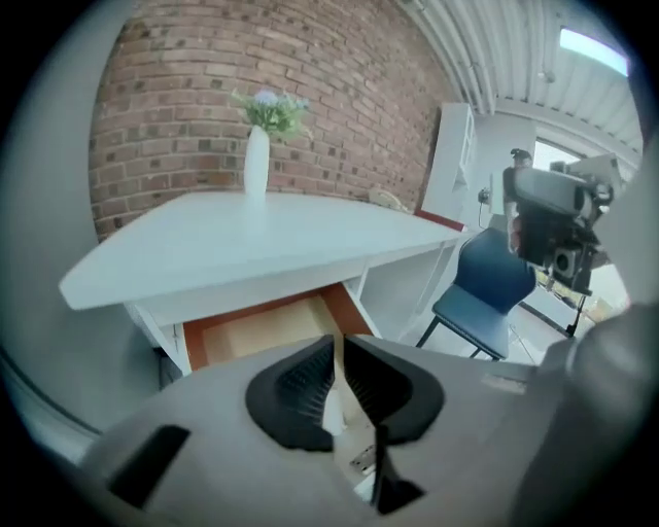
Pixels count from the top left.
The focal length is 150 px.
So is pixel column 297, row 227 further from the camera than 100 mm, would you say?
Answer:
yes
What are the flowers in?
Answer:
The flowers are in a white vase.
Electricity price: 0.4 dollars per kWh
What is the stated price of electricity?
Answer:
The stated price of electricity is 0.4 dollars per kWh.
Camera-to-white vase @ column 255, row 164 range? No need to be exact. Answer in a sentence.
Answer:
In camera coordinates, the white vase @ column 255, row 164 has a depth of 384 mm.
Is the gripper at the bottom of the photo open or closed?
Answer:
It looks closed or nearly closed.
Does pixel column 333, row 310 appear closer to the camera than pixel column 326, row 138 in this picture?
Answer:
yes
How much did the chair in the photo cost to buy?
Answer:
The photo can't show what the chair cost, so I can't tell.
